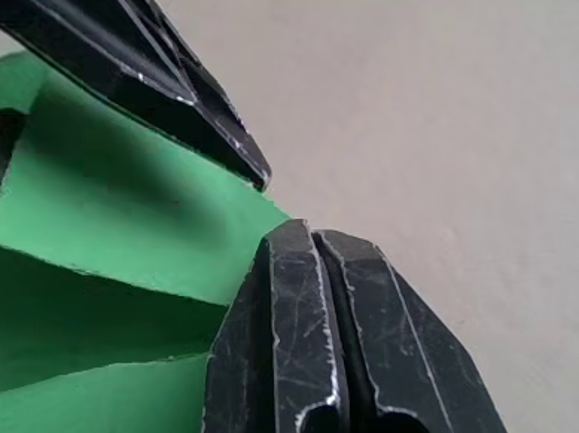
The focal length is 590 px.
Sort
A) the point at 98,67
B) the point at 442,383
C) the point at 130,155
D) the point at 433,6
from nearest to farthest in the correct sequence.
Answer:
the point at 442,383
the point at 98,67
the point at 130,155
the point at 433,6

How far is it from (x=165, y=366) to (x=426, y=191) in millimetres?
55

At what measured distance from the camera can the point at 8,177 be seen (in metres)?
0.092

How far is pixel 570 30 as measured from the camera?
0.117 meters

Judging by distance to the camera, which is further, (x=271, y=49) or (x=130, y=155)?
(x=271, y=49)

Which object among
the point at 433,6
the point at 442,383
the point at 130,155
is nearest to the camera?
the point at 442,383

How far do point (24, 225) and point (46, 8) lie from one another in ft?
0.109

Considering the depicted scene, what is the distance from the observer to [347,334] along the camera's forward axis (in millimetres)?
68

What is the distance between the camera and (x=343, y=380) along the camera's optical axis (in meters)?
0.063

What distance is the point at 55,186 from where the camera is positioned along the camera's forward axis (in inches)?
3.75

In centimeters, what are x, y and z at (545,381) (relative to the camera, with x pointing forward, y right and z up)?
(8.8, 3.8, -2.4)

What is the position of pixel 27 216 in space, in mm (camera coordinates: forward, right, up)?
(89, -41, 0)

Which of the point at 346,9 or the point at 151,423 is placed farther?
the point at 346,9

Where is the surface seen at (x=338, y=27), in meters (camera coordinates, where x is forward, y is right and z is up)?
(0.133, 0.011, 0.044)

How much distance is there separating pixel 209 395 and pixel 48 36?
0.190 feet

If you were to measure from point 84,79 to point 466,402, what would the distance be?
0.069 metres

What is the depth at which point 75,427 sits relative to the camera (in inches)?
3.57

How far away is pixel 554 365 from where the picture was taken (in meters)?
0.089

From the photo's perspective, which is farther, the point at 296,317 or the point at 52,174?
the point at 52,174

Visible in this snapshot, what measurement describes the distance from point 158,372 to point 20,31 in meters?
0.057

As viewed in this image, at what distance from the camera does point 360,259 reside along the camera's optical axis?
0.080m

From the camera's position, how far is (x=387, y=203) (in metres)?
0.109
